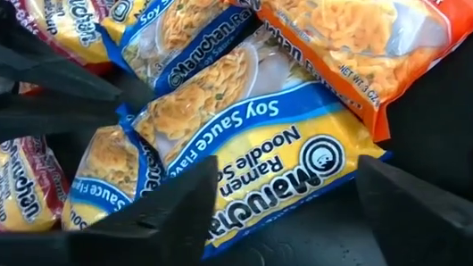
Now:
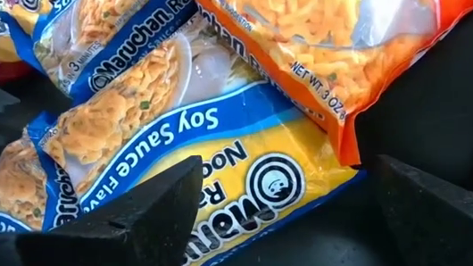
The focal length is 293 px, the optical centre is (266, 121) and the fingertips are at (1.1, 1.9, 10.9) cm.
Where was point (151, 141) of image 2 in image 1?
[224, 124]
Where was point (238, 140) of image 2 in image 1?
[294, 125]
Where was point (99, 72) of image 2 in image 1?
[175, 72]
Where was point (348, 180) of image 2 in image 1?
[378, 158]
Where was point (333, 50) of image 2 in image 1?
[371, 57]
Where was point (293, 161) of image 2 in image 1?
[336, 141]
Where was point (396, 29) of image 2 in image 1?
[418, 43]
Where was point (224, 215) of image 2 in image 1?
[282, 180]
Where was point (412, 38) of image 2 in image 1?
[430, 50]
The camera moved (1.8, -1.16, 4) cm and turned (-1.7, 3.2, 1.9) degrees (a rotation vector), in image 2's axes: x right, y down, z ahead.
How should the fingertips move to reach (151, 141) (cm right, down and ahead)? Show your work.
Same point in image 1: (224, 124)
Lens distortion: small
Without the rotation = (224, 124) rotated by (1.7, -3.2, -1.9) degrees = (207, 117)
Disparity in x = 207 − 151 = 56 px
Pixels from centre = 207 − 266 = -59 px
Depth = (focal length × move right − pixels from centre × move ahead) / disparity = (293 × 1.8 − (-59) × 4) / 56 = (527.4 − (-236)) / 56 = 763.4 / 56 = 13.6 cm
Right of the camera = (x − centre x) × depth / focal length = (151 − 266) × 13.6 / 293 = -5.3 cm
Down from the camera = (y − centre y) × depth / focal length = (141 − 121) × 13.6 / 293 = 0.9 cm
Offset = (right, down, depth) − fingertips = (-5.3, 0.9, 13.6) − (1.1, 1.9, 10.9) = (-6.4, -1.0, 2.7) cm
Is that point where the fingertips would close? no
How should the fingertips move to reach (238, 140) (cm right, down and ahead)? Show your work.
Same point in image 1: (294, 125)
Lens distortion: small
Without the rotation = (294, 125) rotated by (1.7, -3.2, -1.9) degrees = (278, 116)
Disparity in x = 278 − 238 = 40 px
Pixels from centre = 278 − 266 = 12 px
Depth = (focal length × move right − pixels from centre × move ahead) / disparity = (293 × 1.8 − 12 × 4) / 40 = (527.4 − 48) / 40 = 479.4 / 40 = 12.0 cm
Right of the camera = (x − centre x) × depth / focal length = (238 − 266) × 12.0 / 293 = -1.1 cm
Down from the camera = (y − centre y) × depth / focal length = (140 − 121) × 12.0 / 293 = 0.8 cm
Offset = (right, down, depth) − fingertips = (-1.1, 0.8, 12.0) − (1.1, 1.9, 10.9) = (-2.2, -1.1, 1.1) cm
Is that point where the fingertips would close? maybe
